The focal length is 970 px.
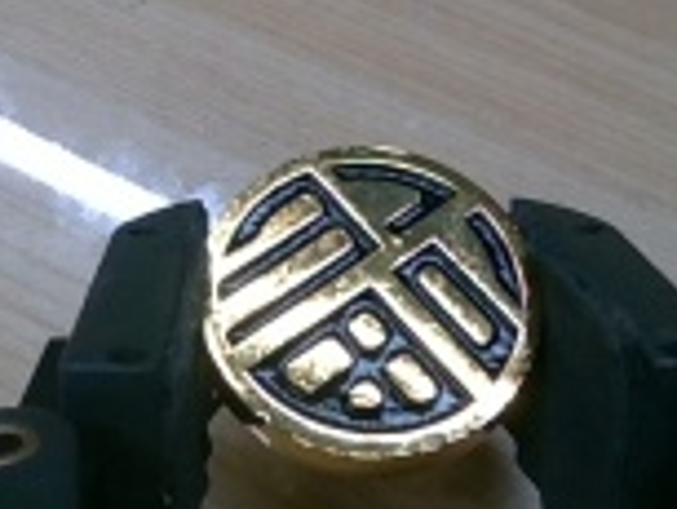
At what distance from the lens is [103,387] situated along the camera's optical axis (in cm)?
6.8

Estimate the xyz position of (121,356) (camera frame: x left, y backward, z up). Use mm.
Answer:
(16, -70, -7)

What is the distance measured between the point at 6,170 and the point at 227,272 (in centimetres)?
6.2

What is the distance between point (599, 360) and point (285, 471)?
51 millimetres

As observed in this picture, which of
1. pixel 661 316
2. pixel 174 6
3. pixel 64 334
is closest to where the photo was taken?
pixel 661 316

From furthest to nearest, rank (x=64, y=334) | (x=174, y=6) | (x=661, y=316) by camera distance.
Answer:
(x=174, y=6), (x=64, y=334), (x=661, y=316)

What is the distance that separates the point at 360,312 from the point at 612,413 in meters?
0.021

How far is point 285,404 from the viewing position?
77mm

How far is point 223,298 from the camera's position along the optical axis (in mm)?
81

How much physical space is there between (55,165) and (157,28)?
2.8 centimetres

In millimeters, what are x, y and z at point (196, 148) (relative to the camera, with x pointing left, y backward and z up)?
(20, -135, 15)

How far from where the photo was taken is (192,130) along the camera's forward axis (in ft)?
0.448

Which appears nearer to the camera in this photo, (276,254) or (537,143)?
(276,254)

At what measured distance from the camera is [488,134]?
139mm

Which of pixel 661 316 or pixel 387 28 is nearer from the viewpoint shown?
pixel 661 316

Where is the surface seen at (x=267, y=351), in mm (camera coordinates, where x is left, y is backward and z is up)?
(6, -79, -8)

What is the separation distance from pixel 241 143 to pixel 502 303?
0.064 metres

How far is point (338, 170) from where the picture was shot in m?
0.086

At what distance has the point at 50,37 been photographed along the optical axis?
0.469ft

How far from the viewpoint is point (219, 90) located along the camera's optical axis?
0.459 feet

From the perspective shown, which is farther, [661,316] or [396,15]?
[396,15]

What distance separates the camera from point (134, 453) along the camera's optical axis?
69 millimetres
